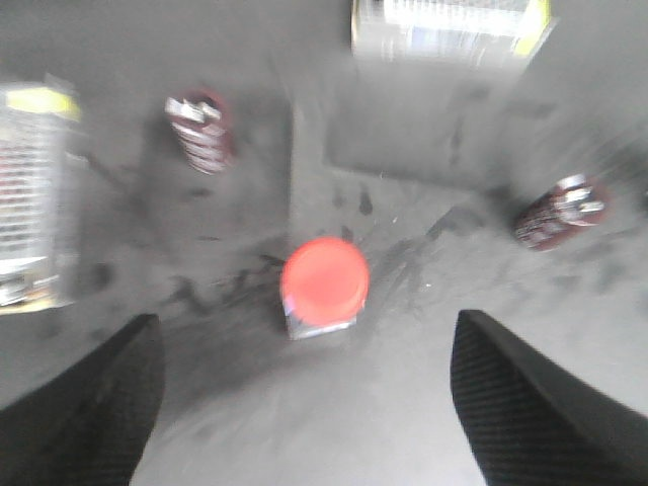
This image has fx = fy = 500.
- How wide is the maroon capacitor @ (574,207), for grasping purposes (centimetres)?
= 2.8
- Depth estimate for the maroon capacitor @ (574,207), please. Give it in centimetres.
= 27.1
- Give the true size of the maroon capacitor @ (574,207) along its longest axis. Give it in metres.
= 0.058
